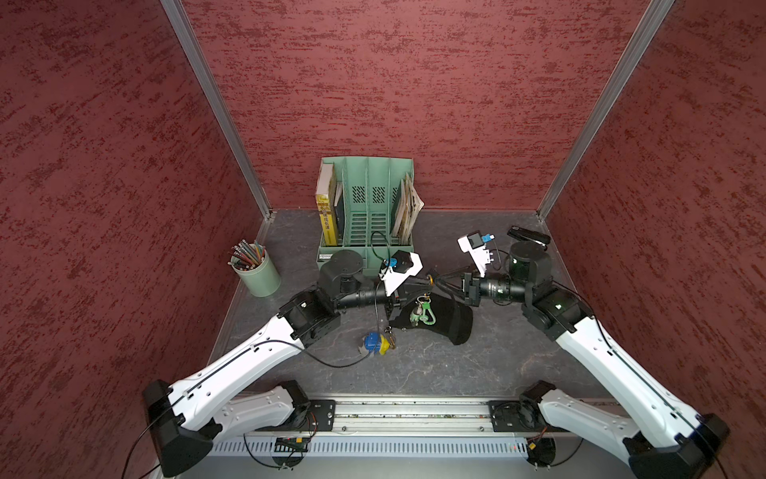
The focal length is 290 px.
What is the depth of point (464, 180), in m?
1.15
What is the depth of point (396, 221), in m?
1.08
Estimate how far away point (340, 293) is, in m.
0.50
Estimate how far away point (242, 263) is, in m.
0.91
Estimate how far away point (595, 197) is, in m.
0.96
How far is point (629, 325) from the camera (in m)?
0.82
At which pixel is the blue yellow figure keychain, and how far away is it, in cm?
(376, 344), 82.6 cm
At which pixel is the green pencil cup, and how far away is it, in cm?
(255, 269), 86.0 cm
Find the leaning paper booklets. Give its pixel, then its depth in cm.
(411, 204), 95.3 cm
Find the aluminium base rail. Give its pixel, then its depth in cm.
(364, 424), 74.9 cm
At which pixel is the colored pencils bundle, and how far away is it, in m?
(244, 256), 0.910 m
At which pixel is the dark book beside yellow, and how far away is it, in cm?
(338, 205), 99.8 cm
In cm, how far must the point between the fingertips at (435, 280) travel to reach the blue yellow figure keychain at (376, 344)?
30.8
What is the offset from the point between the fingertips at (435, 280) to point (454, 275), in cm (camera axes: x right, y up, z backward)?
3.4, 1.6, 3.2
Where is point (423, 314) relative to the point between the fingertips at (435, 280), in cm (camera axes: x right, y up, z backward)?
-2.7, -8.0, -1.7
